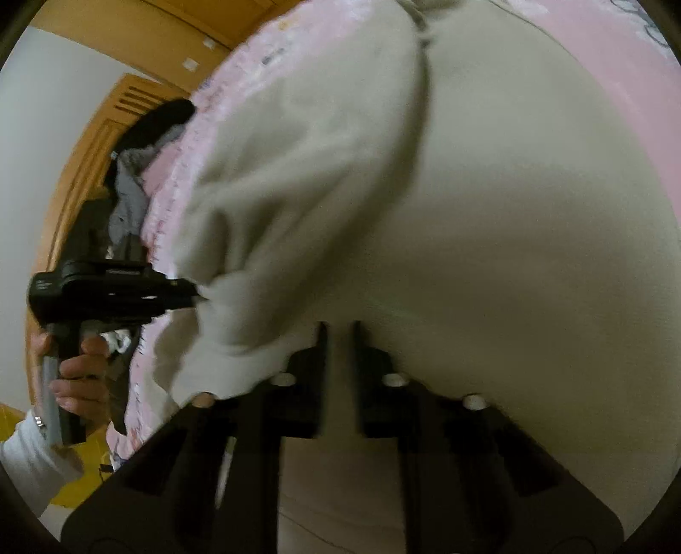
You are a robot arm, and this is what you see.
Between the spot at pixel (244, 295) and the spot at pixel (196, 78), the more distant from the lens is the spot at pixel (196, 78).
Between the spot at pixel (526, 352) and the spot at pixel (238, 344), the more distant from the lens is the spot at pixel (238, 344).
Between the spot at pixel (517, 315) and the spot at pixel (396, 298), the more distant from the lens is the spot at pixel (396, 298).
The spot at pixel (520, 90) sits twelve centimetres from the camera.
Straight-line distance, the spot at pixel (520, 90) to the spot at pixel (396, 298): seventeen centimetres.
